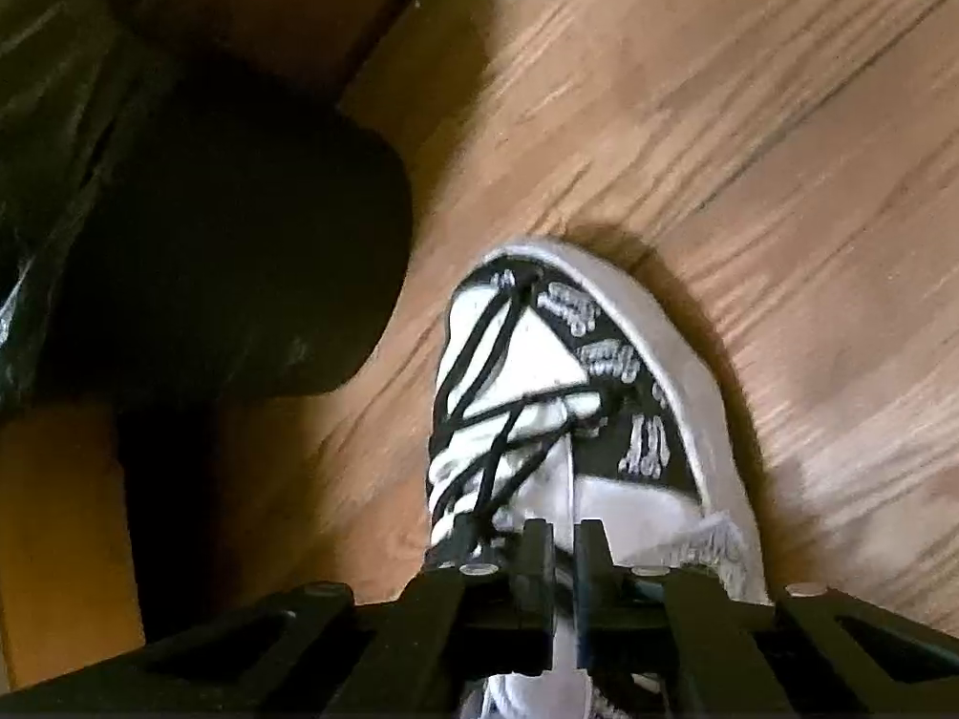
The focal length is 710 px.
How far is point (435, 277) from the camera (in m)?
0.394
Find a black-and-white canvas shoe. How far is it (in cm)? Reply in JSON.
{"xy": [576, 406], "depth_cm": 24.3}
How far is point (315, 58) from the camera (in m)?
0.484
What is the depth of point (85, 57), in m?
0.222
